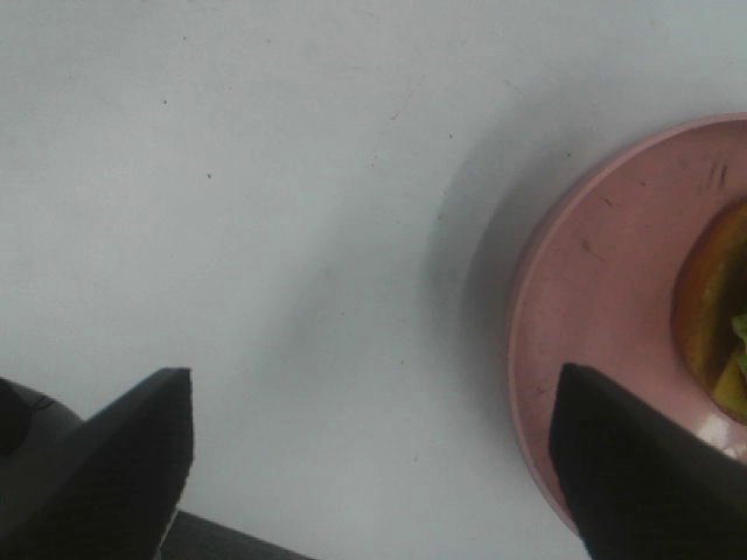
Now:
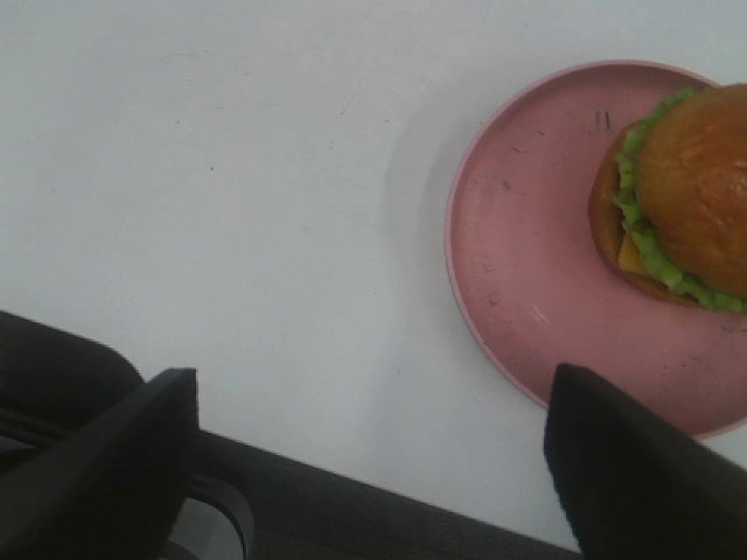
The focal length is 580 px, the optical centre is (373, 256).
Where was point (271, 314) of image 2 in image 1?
[272, 378]
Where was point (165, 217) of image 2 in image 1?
[141, 237]
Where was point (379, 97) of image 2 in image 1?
[445, 100]
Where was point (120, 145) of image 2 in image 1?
[82, 125]
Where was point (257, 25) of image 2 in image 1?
out of view
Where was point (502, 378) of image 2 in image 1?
[535, 475]
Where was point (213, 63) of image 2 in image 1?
[223, 16]
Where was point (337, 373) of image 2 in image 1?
[346, 457]
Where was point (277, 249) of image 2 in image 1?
[288, 294]
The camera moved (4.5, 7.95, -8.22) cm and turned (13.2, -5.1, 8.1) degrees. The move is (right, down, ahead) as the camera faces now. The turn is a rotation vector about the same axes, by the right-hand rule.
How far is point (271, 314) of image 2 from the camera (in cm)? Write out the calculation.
Match in image 1: (272, 378)
Lens distortion: small
Corrected for the turn = (272, 378) rotated by (-13.2, 5.1, -8.1) degrees = (348, 536)
Disparity in y = 536 - 314 = 222 px
Pixels from centre = 536 - 256 = 280 px
Depth = (focal length * move down - pixels from centre * move ahead) / disparity = (580 * 7.95 - 280 * (-8.22)) / 222 = (4611 - (-2301.6)) / 222 = 6912.6 / 222 = 31.1 cm
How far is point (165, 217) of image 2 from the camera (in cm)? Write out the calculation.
Match in image 1: (141, 237)
Lens distortion: small
Corrected for the turn = (141, 237) rotated by (-13.2, 5.1, -8.1) degrees = (203, 400)
Disparity in y = 400 - 217 = 183 px
Pixels from centre = 400 - 256 = 144 px
Depth = (focal length * move down - pixels from centre * move ahead) / disparity = (580 * 7.95 - 144 * (-8.22)) / 183 = (4611 - (-1183.68)) / 183 = 5794.68 / 183 = 31.7 cm
